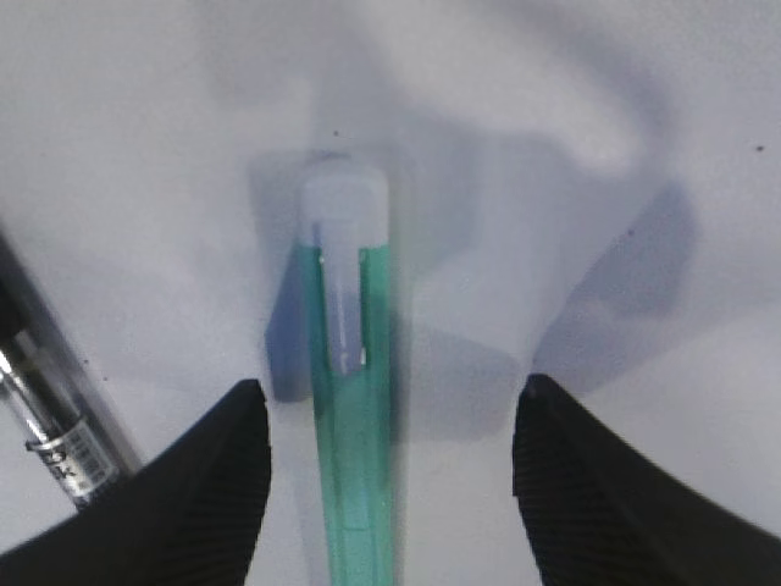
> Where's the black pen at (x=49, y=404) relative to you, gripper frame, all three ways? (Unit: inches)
2.7 inches left, 0.1 inches down and 0.1 inches forward from the fingertips.
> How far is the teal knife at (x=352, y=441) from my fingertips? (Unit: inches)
0.4 inches.
